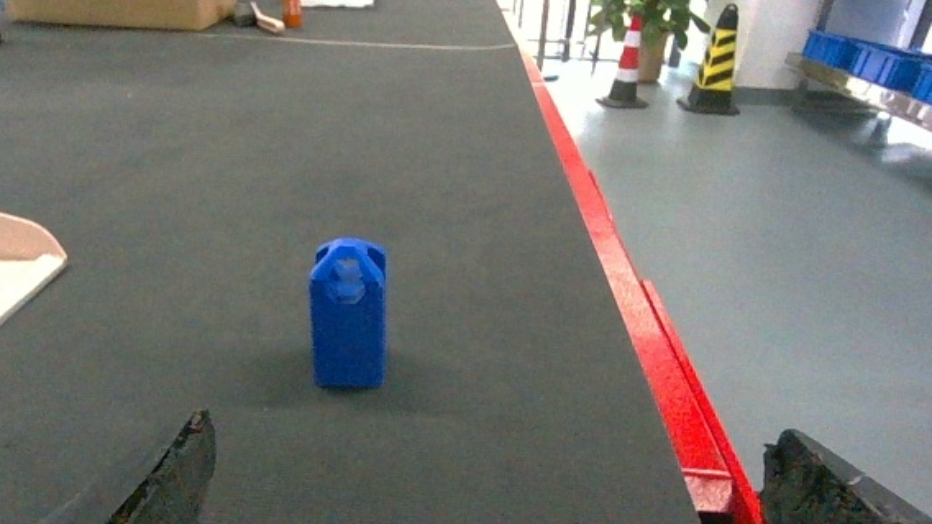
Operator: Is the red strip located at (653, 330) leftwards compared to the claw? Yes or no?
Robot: no
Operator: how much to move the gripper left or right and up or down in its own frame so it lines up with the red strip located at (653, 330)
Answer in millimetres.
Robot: right: 164 mm, then down: 225 mm
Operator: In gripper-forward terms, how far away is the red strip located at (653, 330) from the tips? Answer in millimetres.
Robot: about 329 mm
